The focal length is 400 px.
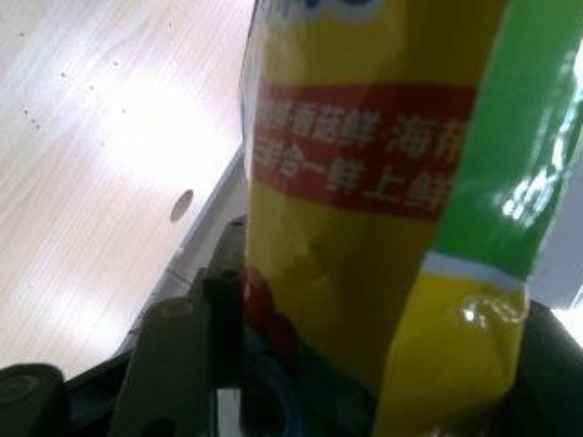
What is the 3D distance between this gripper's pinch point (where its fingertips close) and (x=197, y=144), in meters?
0.38

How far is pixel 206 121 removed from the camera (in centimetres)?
44.6

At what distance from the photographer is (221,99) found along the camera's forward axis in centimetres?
45.3

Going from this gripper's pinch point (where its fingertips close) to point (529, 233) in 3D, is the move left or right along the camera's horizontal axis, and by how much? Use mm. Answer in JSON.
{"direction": "right", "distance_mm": 25}

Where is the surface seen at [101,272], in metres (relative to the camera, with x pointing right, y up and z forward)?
(-0.196, -0.055, 0.405)

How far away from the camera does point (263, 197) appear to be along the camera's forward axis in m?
0.07

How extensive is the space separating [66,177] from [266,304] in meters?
0.26

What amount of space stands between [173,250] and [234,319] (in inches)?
20.83

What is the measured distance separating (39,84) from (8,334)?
21.1 cm

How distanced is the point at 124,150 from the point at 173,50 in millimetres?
91

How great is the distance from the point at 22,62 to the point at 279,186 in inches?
8.15

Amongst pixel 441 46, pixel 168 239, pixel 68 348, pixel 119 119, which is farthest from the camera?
pixel 168 239

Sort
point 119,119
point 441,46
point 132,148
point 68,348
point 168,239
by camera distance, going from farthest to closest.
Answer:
point 168,239
point 68,348
point 132,148
point 119,119
point 441,46

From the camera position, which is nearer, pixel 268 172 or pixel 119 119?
pixel 268 172

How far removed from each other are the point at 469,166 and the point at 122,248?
0.42 m

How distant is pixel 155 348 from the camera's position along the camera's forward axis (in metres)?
0.06

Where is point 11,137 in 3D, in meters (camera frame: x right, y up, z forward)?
(-0.156, 0.045, 0.218)

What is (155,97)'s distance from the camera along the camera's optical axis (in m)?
0.33

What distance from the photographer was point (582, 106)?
5.1cm

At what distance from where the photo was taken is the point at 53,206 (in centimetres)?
28.1

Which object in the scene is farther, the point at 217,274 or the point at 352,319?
the point at 217,274

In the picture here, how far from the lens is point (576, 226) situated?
3.48 metres

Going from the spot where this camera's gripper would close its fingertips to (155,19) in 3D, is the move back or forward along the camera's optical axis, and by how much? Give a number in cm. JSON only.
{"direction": "forward", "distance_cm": 16.4}

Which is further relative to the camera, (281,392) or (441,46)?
(281,392)

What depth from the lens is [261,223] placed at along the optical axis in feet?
0.22

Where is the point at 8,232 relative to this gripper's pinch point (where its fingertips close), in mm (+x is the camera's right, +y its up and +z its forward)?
(-191, -2, 140)

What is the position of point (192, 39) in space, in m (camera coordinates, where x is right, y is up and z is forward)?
(-0.084, 0.152, 0.333)
